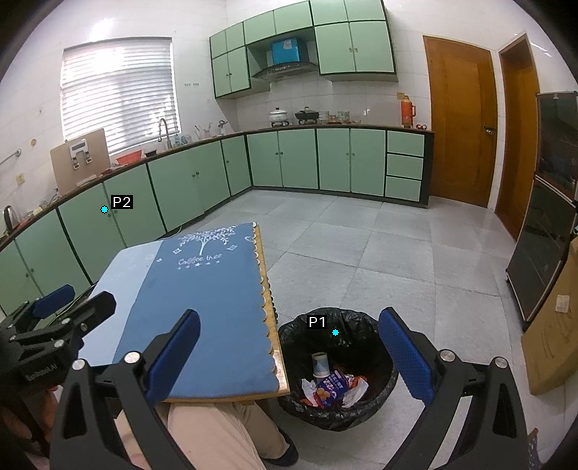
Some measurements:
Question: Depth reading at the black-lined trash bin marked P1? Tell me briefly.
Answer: The black-lined trash bin marked P1 sits about 0.62 metres away.

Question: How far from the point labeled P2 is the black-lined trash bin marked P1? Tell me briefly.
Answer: It's about 1.79 metres.

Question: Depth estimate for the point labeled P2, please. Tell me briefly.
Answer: Roughly 1.26 metres from the viewpoint.

